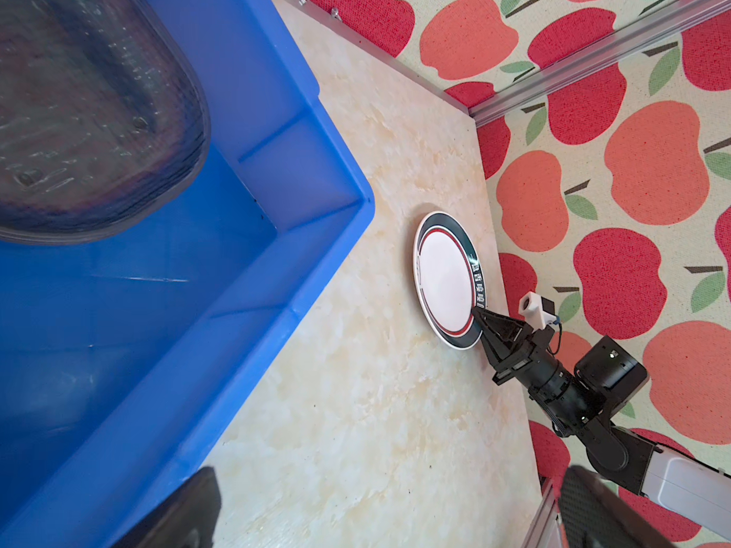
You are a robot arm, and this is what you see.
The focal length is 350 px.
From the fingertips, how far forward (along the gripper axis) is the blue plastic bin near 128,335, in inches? 4.3 in.
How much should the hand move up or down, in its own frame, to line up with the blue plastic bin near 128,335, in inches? 1.1 in down.
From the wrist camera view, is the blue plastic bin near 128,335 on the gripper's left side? Yep.
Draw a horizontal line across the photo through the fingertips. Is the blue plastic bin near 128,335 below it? Nope.
